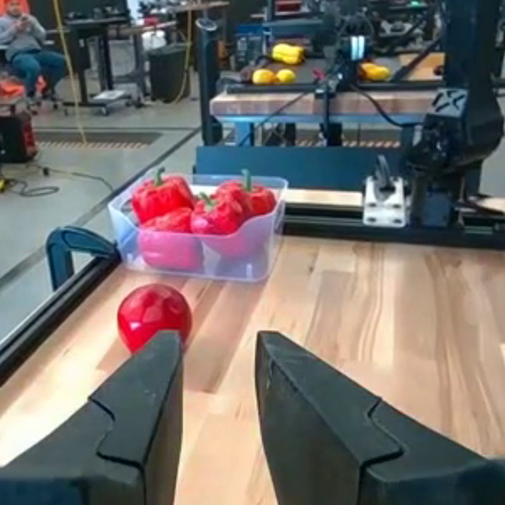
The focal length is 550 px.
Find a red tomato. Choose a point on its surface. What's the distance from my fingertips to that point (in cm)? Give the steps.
Where the fingertips would meet: pixel (225, 360), depth: about 11.0 cm
Red tomato: pixel (155, 309), depth: about 47.6 cm
Ahead = object depth - fingertip depth = 47.6 - 11.0 = 36.6 cm
Right of the fingertips: about -2.7 cm
Down from the fingertips: about 2.0 cm
Distance = sqrt(ahead^2 + right^2 + down^2) = sqrt(36.6^2 + (-2.7)^2 + 2.0^2) = 36.8 cm
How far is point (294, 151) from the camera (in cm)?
147.8
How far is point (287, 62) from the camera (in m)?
1.980
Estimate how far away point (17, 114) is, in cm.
417.0
